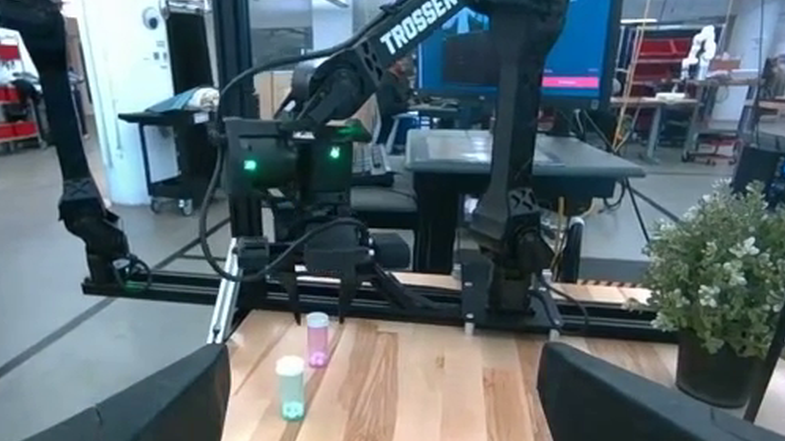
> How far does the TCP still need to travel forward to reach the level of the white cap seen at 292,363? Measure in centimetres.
around 34.3 cm
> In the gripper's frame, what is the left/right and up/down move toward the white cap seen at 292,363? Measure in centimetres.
left: 5.8 cm / down: 19.8 cm
